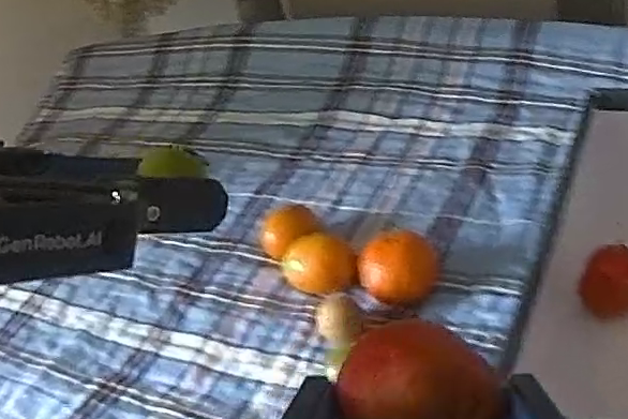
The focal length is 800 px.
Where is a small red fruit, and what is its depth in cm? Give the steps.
Pixel: (612, 279)
Edge pixels: (611, 244), (611, 320)
Apparent size = 320 - 244 = 76 px
Real size ≈ 3.4 cm
Distance from the camera = focal length × real size / apparent size = 800 × 3.4 / 76 = 35.8 cm
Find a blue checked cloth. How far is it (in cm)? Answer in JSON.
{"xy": [146, 335], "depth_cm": 40.5}
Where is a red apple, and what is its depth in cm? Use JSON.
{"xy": [419, 405], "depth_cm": 13.2}
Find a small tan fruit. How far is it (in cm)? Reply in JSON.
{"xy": [339, 316], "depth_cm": 37.0}
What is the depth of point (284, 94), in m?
0.594
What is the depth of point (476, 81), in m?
0.554
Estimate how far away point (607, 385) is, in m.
0.320
